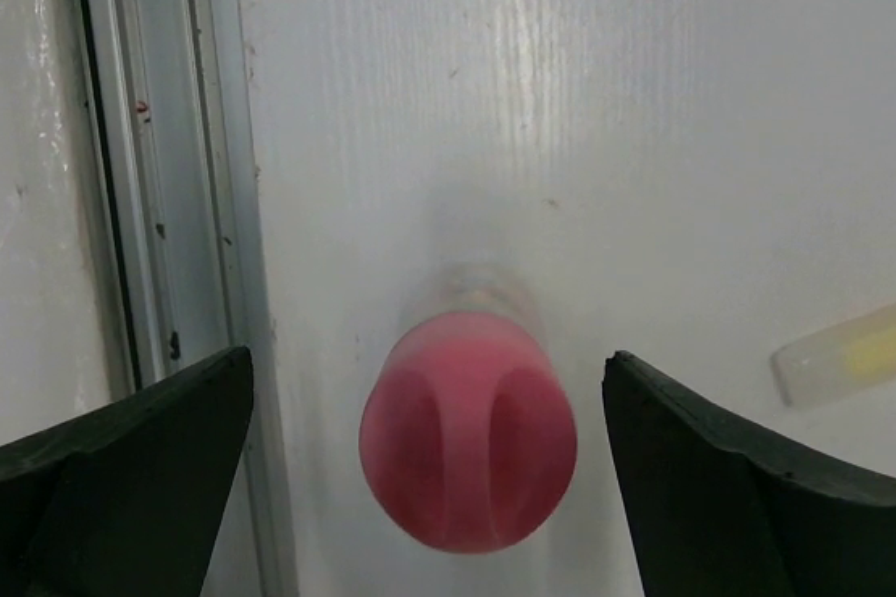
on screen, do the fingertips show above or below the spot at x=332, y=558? above
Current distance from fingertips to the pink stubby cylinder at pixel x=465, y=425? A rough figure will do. 0.04m
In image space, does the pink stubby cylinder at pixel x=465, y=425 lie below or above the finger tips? below
